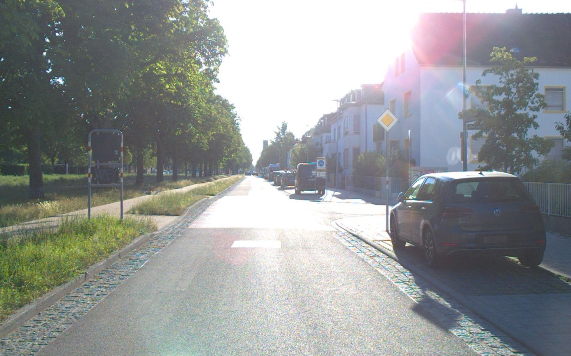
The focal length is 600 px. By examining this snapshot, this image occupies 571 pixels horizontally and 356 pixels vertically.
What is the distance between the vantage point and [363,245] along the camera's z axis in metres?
12.6

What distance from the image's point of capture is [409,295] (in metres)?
7.50

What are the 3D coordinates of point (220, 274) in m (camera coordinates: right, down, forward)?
(-0.92, 1.29, 8.45)

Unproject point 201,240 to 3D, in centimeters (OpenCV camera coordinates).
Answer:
(-179, 128, 1278)

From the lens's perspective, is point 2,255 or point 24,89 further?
point 24,89

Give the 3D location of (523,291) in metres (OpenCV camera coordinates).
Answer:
(3.00, 1.36, 7.66)

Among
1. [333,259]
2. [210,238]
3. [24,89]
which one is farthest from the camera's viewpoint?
[24,89]

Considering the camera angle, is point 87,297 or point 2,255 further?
point 2,255

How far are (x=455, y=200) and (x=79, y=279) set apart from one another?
18.2ft

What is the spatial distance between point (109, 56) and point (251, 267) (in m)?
13.5

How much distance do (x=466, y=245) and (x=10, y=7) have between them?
10.7m

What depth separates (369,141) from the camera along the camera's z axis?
5524cm

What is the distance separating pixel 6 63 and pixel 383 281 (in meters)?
14.0

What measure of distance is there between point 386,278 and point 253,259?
227 cm

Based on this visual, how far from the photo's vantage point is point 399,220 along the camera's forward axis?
38.6 ft

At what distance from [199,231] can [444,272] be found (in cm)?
728

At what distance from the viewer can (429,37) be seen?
3897 cm

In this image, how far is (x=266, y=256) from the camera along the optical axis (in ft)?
33.4

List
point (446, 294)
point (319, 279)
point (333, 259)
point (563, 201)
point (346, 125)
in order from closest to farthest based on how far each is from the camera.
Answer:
1. point (446, 294)
2. point (319, 279)
3. point (333, 259)
4. point (563, 201)
5. point (346, 125)

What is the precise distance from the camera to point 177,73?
3273cm

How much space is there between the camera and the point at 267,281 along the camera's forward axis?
7831 mm

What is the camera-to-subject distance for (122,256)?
405 inches

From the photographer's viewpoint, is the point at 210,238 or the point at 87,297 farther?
the point at 210,238
